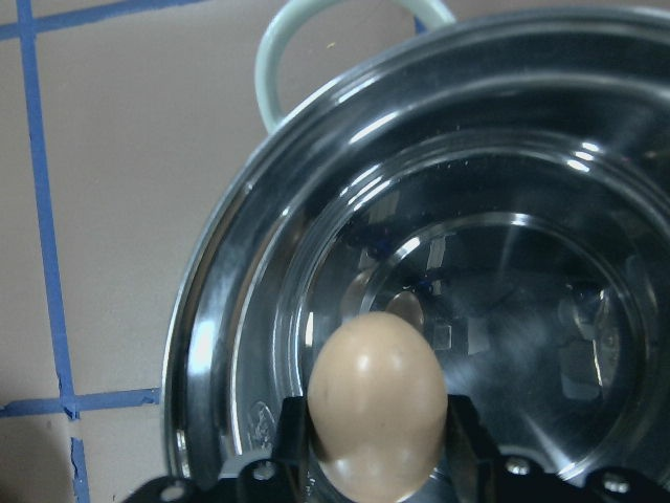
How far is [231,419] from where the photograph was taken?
167 millimetres

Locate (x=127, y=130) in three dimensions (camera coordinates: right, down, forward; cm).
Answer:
(-12.8, -7.5, 29.6)

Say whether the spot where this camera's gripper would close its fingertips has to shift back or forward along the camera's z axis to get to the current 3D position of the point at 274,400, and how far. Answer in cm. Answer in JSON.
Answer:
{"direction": "forward", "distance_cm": 2.3}

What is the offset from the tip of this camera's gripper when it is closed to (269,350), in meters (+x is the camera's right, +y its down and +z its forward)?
(-0.038, -0.021, 0.022)

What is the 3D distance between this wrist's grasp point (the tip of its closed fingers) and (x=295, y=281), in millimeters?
64

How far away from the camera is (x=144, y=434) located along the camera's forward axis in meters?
0.29

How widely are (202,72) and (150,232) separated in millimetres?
101

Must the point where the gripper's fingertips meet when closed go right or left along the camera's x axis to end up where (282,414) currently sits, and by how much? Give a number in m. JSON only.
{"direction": "left", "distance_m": 0.029}

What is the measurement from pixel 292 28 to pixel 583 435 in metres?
0.21

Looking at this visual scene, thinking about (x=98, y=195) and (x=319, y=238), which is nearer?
(x=319, y=238)

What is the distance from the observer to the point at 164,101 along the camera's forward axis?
293 millimetres

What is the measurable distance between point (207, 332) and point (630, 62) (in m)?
0.15

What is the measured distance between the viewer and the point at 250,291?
0.17 meters

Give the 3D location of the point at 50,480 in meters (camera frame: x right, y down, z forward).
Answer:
(-0.180, 0.142, 0.302)

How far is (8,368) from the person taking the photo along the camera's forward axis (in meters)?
0.31

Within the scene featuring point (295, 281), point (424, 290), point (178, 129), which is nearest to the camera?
point (295, 281)

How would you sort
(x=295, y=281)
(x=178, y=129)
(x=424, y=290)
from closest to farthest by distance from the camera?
(x=295, y=281)
(x=424, y=290)
(x=178, y=129)

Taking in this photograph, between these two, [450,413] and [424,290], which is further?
[424,290]

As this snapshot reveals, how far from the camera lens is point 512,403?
230 mm

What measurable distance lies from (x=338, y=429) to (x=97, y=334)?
217 millimetres

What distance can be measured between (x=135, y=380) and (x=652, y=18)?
0.991 feet

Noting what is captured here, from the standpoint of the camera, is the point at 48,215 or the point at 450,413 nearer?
the point at 450,413

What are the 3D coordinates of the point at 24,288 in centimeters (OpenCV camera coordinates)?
(-19.7, 2.2, 30.4)

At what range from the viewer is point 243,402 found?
17.1 centimetres

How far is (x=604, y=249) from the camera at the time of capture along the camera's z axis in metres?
0.22

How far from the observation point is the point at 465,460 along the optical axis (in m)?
0.12

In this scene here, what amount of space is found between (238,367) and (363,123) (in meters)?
0.09
